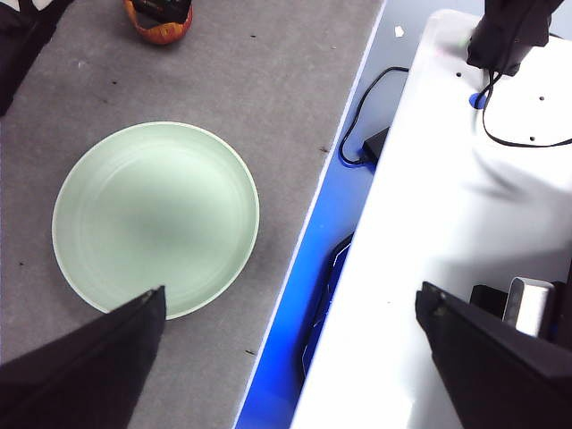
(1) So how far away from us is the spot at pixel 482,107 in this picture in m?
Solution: 0.442
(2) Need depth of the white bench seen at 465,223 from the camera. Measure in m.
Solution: 0.415
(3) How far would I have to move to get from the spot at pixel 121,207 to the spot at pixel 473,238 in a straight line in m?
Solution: 0.361
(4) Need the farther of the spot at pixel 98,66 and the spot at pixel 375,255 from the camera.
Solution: spot at pixel 98,66
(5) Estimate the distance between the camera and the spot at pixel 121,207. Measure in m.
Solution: 0.422
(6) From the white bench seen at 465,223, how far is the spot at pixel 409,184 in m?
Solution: 0.068
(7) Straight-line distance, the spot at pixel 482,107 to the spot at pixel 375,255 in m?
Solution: 0.201
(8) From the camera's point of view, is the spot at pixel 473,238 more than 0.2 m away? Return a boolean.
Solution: True
